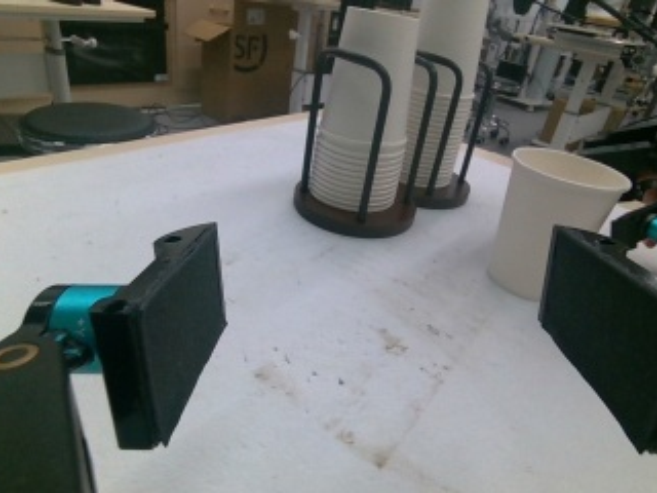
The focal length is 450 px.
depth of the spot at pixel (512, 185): 30 cm
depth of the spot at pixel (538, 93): 398 cm
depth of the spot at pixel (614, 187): 26 cm
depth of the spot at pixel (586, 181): 31 cm
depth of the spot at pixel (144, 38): 259 cm
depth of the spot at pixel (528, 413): 22 cm
